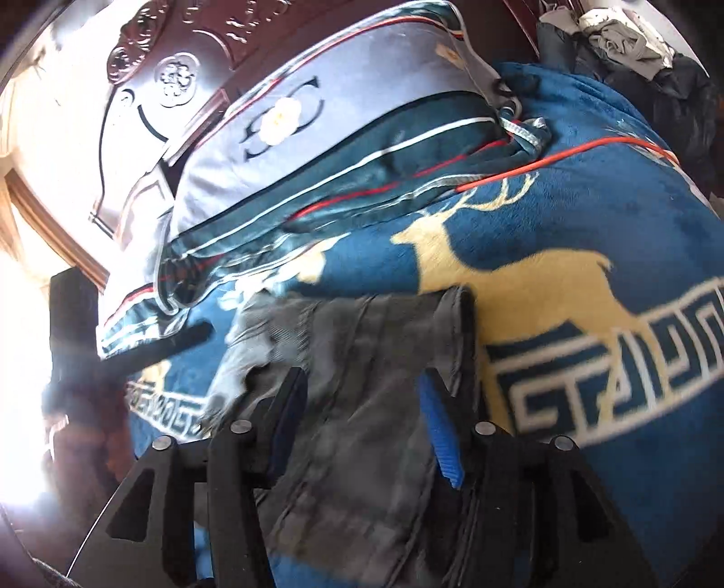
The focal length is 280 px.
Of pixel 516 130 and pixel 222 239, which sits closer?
pixel 516 130

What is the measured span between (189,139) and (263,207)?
21.49 inches

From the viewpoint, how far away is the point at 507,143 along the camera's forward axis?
22.6 cm

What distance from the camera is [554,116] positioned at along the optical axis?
8.15 inches

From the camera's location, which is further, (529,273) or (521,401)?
(529,273)

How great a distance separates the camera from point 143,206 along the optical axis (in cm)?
78.1

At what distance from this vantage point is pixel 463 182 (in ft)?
0.809

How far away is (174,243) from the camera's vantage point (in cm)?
47.7

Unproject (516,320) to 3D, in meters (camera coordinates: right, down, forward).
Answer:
(0.101, 0.012, 0.159)

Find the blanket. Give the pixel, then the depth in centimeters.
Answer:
(588,217), 15.2 centimeters

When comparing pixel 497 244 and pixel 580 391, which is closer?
pixel 580 391

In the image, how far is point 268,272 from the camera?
1.192 feet

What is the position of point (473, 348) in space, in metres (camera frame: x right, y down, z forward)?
(0.062, 0.026, 0.141)

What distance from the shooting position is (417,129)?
255 millimetres

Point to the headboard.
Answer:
(150,73)

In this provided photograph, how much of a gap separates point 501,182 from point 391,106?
0.507ft

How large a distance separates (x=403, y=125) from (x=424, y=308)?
8.70 inches

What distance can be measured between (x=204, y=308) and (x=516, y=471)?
0.482 metres

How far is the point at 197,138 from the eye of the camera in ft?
2.024
